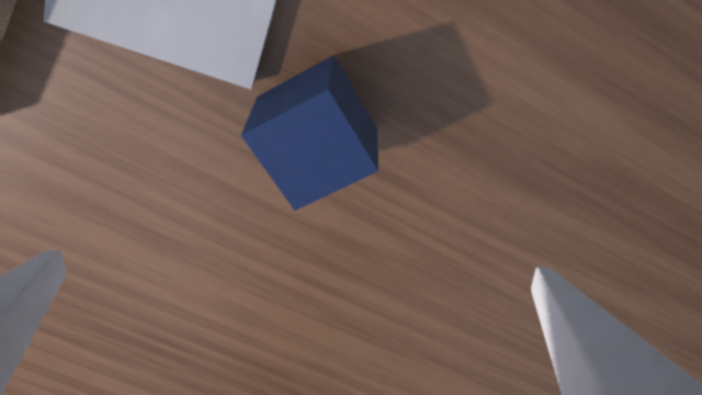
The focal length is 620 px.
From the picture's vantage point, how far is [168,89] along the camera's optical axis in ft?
0.869

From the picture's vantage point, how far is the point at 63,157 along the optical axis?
28.4cm

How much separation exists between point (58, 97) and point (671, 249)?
0.293m

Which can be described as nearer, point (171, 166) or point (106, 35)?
point (106, 35)

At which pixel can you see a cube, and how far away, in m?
[313, 134], 0.232 m

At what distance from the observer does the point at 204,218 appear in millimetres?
299

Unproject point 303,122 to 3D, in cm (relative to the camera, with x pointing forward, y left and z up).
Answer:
(22.9, 1.8, 2.8)

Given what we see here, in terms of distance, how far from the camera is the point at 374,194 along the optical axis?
0.289 metres

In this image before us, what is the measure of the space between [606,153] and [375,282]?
0.126 m

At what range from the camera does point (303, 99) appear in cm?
22.8

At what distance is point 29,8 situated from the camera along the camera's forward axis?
0.249 metres

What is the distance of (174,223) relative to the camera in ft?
0.989

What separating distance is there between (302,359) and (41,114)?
18.3cm

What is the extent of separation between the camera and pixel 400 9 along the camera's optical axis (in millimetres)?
244

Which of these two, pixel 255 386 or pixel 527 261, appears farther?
pixel 255 386

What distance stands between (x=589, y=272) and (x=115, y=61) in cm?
24.3

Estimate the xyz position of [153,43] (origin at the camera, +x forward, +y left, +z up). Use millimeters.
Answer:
(245, 78, 61)

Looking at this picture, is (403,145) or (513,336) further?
(513,336)
